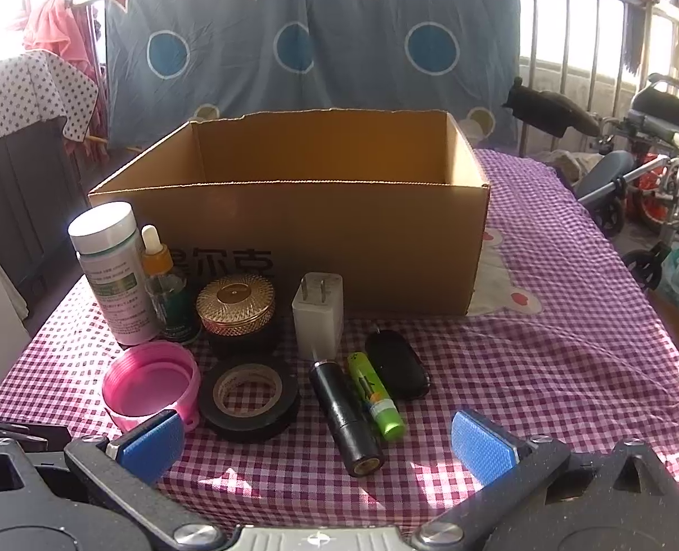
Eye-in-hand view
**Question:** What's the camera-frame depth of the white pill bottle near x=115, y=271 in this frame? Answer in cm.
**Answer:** The depth of the white pill bottle near x=115, y=271 is 26 centimeters.

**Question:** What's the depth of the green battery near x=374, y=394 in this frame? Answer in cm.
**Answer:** The depth of the green battery near x=374, y=394 is 24 centimeters.

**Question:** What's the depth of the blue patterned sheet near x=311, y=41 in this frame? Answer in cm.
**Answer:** The depth of the blue patterned sheet near x=311, y=41 is 140 centimeters.

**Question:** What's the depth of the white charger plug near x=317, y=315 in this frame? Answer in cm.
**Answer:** The depth of the white charger plug near x=317, y=315 is 26 centimeters.

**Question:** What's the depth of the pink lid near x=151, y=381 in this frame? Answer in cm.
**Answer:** The depth of the pink lid near x=151, y=381 is 26 centimeters.

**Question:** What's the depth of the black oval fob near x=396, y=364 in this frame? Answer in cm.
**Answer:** The depth of the black oval fob near x=396, y=364 is 26 centimeters.

